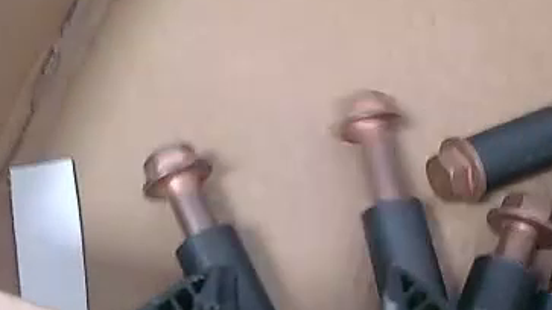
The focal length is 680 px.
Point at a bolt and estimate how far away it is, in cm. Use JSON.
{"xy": [525, 224], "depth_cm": 19.9}
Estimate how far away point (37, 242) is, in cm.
20.0
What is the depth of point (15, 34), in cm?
19.4
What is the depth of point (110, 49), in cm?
22.9
